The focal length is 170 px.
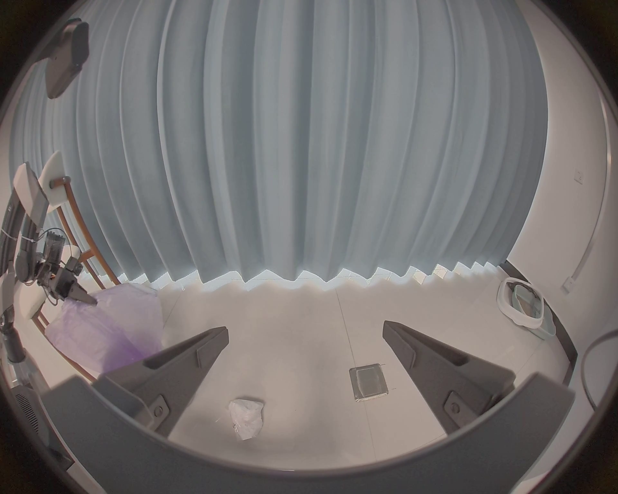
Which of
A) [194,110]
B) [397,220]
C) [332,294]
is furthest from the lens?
[332,294]

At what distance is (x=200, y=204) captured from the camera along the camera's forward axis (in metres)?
0.58

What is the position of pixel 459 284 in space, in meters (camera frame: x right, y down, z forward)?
(0.850, 0.210, 0.723)

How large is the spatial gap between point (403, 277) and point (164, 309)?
3.977ft

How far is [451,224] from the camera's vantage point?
0.62m

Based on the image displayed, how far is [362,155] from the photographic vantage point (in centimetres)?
50.3

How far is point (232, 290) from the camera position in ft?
2.45

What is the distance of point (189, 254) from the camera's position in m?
0.75

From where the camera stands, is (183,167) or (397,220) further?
(397,220)

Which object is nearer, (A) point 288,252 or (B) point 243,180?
(B) point 243,180

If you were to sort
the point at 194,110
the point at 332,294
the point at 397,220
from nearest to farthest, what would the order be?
1. the point at 194,110
2. the point at 397,220
3. the point at 332,294

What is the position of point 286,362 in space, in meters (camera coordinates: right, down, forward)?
(-0.073, 0.390, 0.491)

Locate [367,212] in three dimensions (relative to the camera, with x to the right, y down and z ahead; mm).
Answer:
(233, -135, 629)

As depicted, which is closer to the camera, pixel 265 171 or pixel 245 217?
pixel 265 171

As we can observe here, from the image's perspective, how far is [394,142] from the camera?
468mm

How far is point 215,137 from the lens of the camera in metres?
0.44

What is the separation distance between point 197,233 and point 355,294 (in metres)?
0.75

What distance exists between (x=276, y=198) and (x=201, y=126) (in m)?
0.39

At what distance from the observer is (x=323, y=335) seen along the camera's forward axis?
0.58m

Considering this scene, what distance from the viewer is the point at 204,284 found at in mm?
767

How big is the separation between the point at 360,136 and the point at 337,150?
88 millimetres

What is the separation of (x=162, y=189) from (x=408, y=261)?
1.16 metres

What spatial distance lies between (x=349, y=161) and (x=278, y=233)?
0.38 m
